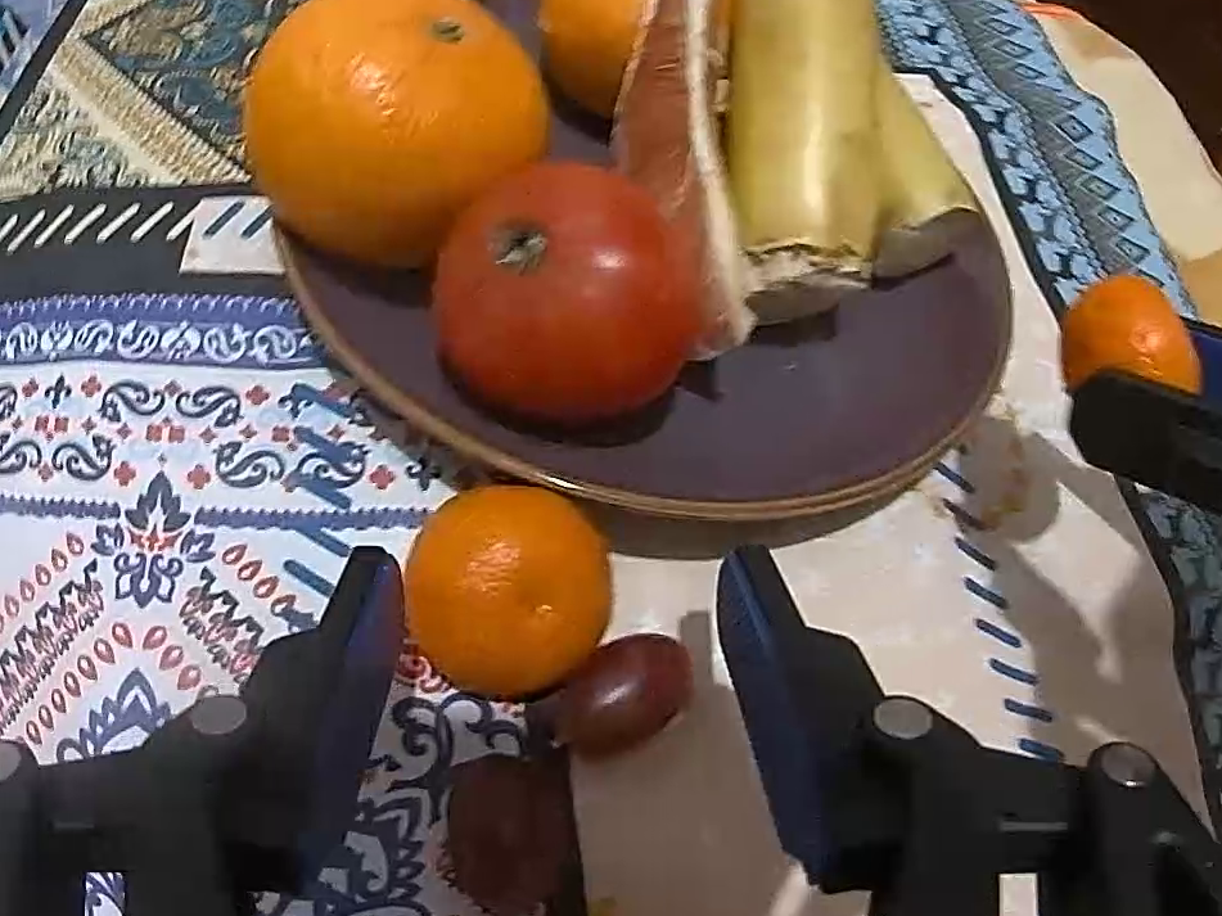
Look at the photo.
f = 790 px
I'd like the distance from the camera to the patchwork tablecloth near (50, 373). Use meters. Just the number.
0.157
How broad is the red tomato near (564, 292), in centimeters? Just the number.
4.7
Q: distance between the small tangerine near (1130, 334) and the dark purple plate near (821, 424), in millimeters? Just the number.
71
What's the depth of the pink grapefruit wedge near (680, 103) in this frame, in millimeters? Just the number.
161
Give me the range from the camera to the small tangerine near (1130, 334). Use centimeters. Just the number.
11.8
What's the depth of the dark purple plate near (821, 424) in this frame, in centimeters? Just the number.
16.8
